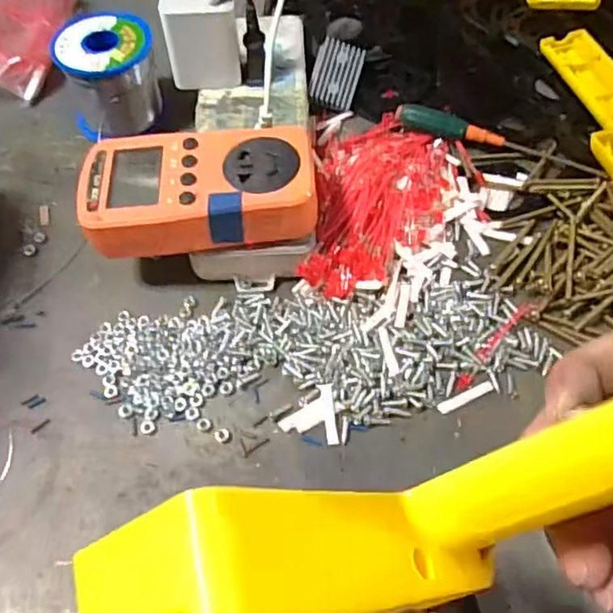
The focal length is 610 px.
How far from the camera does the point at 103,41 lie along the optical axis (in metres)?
0.407

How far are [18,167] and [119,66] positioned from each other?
0.343ft

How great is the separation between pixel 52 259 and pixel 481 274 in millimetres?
267

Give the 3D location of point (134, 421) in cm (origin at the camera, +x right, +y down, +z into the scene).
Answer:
(-9.1, 6.1, 32.6)

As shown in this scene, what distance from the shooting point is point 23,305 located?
14.43 inches

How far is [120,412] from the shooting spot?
12.96 inches

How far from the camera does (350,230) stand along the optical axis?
35.7 centimetres

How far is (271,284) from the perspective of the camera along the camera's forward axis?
1.207 feet

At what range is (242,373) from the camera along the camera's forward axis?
0.339m

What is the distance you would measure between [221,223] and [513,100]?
0.250 m

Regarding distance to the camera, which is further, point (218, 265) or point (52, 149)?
point (52, 149)

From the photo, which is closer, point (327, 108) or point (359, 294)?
point (359, 294)

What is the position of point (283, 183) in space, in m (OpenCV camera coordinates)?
(-0.012, -0.066, 0.328)

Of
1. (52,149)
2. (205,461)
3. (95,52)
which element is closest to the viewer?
(205,461)

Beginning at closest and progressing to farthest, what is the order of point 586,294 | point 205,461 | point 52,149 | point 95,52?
point 205,461
point 586,294
point 95,52
point 52,149

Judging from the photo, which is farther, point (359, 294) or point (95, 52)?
point (95, 52)

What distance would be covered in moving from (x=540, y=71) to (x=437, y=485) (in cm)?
40.5

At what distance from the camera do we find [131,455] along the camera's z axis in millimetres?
318

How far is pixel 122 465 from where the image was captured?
315 millimetres

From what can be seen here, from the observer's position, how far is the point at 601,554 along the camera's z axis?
169mm

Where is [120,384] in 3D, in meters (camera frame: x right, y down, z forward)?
(-0.102, 0.043, 0.337)

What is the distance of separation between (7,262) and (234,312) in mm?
153

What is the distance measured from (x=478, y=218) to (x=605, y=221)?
0.252 feet
